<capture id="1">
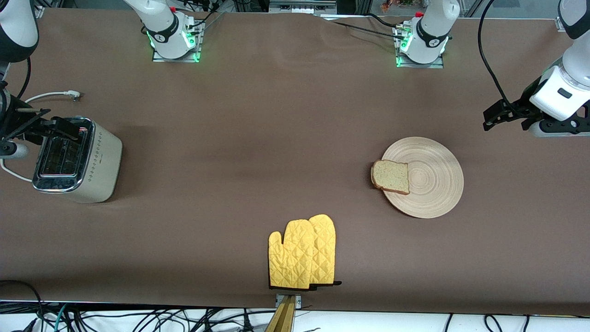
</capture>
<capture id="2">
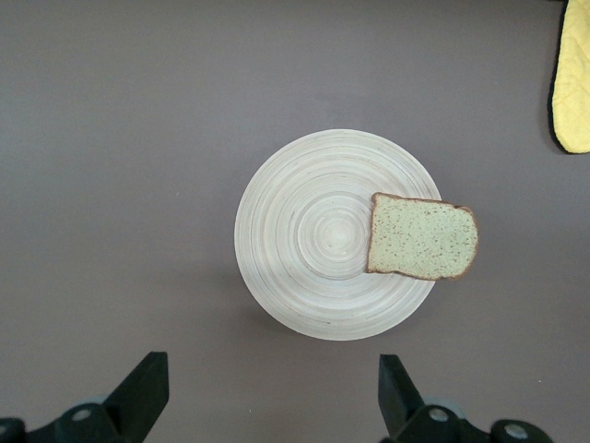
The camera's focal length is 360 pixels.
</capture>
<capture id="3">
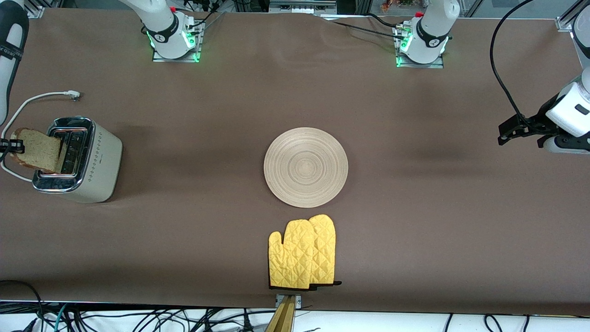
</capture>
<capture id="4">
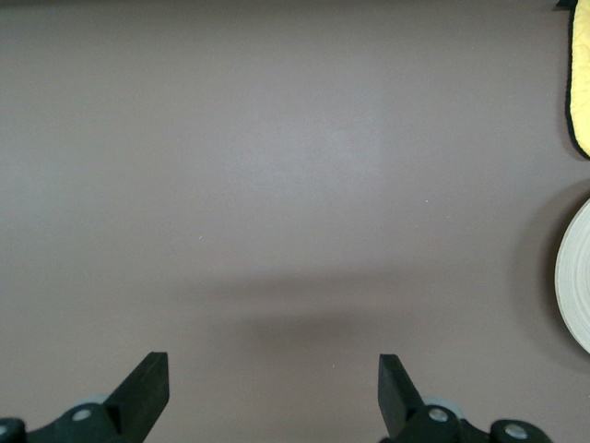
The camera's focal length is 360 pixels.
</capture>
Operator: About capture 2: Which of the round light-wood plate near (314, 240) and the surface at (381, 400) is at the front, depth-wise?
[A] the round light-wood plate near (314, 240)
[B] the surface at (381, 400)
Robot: B
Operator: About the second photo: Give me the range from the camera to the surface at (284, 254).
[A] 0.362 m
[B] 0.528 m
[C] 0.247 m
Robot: B
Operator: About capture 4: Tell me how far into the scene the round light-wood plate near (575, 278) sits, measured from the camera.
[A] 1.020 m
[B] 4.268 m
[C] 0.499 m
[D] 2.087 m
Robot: C
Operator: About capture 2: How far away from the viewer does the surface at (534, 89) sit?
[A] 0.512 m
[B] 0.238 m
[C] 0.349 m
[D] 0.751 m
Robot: A
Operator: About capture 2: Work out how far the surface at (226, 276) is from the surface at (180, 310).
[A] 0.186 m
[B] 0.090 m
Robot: B
